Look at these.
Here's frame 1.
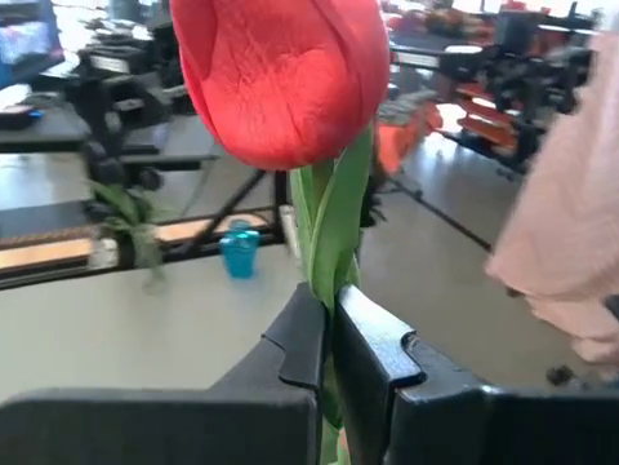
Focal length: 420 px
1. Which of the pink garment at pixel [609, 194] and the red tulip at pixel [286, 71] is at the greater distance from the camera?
the pink garment
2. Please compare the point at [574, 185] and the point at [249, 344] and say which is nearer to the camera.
the point at [249, 344]
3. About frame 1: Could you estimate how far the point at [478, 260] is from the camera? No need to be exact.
about 257 cm
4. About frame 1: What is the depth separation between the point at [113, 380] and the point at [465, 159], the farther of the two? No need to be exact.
about 338 cm
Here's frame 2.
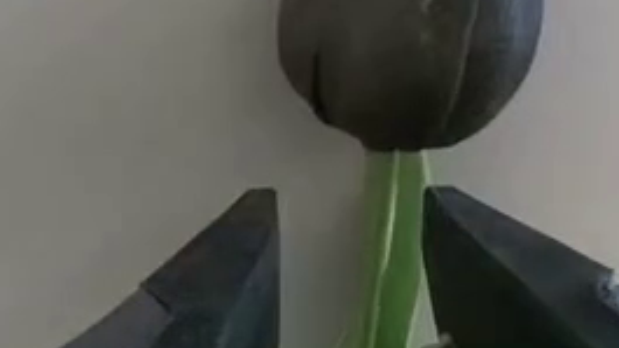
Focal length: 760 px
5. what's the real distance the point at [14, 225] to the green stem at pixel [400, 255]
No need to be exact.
about 6 cm
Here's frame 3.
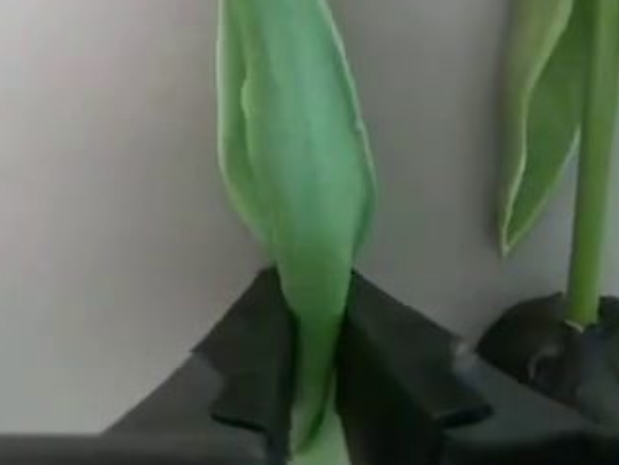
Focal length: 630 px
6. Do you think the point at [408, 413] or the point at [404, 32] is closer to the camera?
the point at [408, 413]
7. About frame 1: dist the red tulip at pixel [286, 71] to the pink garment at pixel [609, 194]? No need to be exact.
about 219 cm
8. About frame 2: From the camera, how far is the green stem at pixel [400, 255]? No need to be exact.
about 12 cm
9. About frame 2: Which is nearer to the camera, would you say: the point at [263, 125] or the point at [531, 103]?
the point at [263, 125]
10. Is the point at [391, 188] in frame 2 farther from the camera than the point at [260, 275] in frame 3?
yes
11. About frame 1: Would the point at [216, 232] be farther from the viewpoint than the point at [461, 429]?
yes
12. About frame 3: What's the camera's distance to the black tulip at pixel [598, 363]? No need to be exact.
about 9 cm
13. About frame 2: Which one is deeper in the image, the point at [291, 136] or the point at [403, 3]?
the point at [291, 136]
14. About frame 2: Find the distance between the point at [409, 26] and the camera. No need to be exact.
about 9 cm
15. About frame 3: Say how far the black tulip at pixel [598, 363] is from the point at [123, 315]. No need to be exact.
about 7 cm
